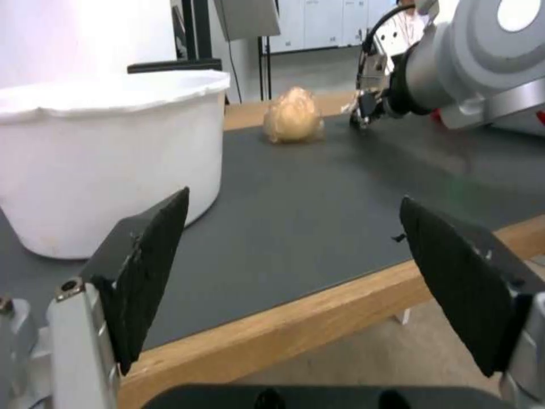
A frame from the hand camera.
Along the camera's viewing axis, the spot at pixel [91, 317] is 0.071 m out.
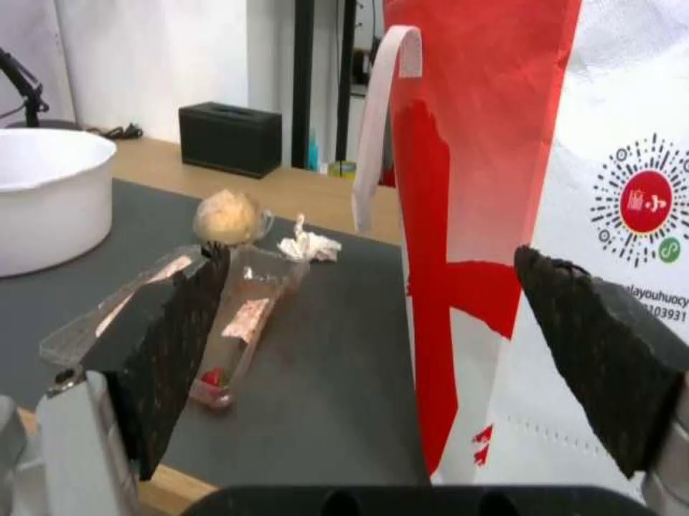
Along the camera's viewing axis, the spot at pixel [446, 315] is 0.213 m out.
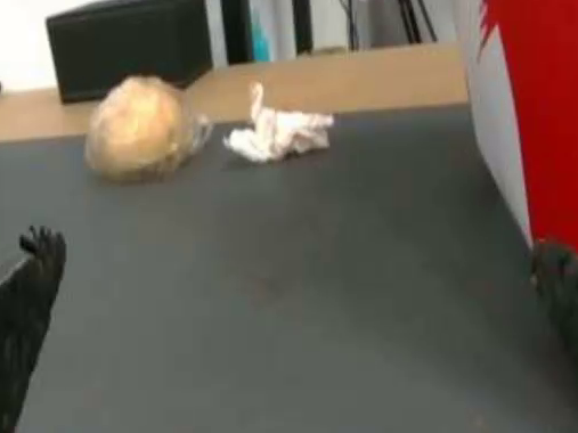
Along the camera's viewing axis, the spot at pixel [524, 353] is 0.258 m out.
